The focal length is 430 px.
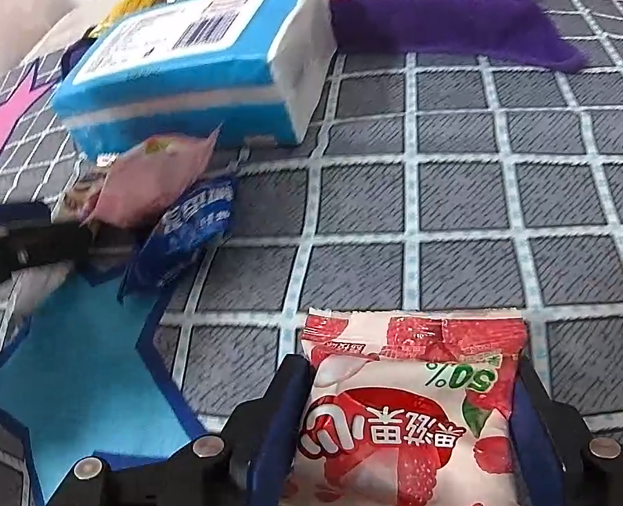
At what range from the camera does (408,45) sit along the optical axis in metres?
0.227

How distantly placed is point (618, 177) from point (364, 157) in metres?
0.117

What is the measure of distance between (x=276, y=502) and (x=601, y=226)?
15.2 centimetres

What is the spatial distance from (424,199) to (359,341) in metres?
0.079

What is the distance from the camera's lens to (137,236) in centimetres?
19.8

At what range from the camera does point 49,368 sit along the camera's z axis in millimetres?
169

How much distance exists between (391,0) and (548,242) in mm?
161

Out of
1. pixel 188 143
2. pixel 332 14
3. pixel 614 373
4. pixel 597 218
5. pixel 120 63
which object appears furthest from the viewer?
pixel 332 14

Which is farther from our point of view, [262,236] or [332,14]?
[332,14]

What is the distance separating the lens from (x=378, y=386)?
0.328 ft

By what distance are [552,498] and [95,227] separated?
0.197m

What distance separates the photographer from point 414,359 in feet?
0.346

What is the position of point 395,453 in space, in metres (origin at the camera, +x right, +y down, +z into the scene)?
(0.018, 0.047, 0.090)

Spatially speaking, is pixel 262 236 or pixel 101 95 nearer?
pixel 262 236

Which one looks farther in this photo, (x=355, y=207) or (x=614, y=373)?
(x=355, y=207)

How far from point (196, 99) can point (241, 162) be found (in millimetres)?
39

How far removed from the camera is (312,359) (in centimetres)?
11.3

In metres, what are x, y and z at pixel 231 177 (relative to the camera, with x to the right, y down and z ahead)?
(-0.035, -0.031, 0.178)

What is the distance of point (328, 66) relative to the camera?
0.761 feet

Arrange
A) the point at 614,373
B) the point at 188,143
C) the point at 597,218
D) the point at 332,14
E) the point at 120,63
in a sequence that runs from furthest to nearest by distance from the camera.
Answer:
the point at 332,14
the point at 120,63
the point at 188,143
the point at 597,218
the point at 614,373

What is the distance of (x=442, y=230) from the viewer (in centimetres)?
15.9

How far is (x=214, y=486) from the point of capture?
0.072 metres

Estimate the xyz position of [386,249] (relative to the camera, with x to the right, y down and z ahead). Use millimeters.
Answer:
(28, -1, 161)
